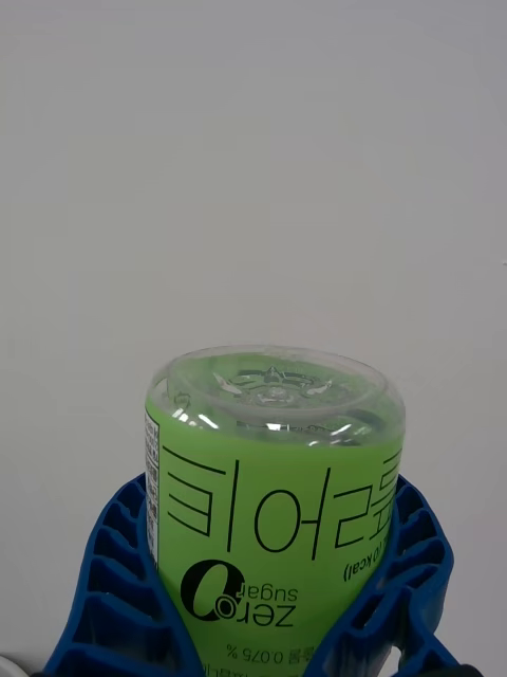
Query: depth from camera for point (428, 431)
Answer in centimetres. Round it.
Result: I'd say 27 centimetres.
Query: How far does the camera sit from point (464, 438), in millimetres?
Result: It's 267 millimetres away.
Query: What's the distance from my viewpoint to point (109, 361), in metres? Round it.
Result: Around 0.27 metres.
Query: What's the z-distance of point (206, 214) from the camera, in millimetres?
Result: Its depth is about 265 millimetres.
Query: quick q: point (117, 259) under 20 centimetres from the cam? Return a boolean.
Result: False
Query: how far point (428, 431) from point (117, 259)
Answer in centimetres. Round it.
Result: Estimated: 23 centimetres.
